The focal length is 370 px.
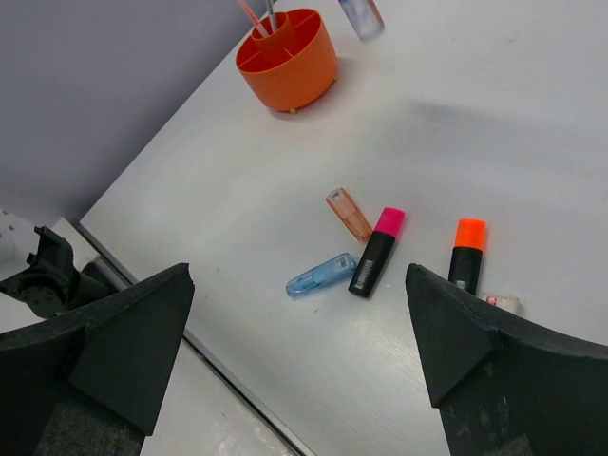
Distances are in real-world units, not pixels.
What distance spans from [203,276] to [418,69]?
0.424m

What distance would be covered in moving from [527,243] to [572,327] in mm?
83

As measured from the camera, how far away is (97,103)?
71.6cm

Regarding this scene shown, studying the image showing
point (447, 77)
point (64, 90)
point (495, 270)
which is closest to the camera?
point (495, 270)

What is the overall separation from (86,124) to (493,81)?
711 millimetres

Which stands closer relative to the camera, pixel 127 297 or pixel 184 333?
pixel 127 297

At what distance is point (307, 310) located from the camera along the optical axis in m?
0.414

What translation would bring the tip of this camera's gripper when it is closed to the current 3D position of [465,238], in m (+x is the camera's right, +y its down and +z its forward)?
(0.156, -0.006, 0.214)

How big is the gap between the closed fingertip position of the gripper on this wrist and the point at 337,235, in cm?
30.2

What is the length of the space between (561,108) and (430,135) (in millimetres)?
142

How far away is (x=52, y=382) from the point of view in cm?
7.1

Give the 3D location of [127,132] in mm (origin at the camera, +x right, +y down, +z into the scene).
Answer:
(-387, -195, 776)

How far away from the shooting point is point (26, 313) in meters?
0.630

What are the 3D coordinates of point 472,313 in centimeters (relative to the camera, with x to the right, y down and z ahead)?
(4.0, 2.2, 9.2)

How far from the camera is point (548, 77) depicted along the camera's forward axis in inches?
17.23

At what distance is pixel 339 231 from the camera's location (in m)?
0.450

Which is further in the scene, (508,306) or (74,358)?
(508,306)

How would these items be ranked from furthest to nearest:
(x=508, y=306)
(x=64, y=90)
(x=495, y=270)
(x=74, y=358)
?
1. (x=64, y=90)
2. (x=495, y=270)
3. (x=508, y=306)
4. (x=74, y=358)

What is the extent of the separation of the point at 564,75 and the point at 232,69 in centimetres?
59.9

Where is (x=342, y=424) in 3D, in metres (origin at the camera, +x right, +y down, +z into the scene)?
(0.028, 0.182, 0.339)

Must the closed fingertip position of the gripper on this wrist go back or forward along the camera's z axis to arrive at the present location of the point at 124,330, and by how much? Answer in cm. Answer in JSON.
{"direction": "back", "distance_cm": 5.2}

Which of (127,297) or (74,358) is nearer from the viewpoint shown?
(74,358)

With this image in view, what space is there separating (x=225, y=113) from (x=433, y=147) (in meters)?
0.411

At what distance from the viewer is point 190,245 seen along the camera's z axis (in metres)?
0.551

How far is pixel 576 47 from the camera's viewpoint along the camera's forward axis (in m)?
0.444

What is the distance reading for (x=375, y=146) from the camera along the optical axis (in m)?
0.496

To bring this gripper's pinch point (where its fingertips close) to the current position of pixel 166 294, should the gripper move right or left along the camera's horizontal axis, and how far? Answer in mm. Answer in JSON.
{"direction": "left", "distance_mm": 43}
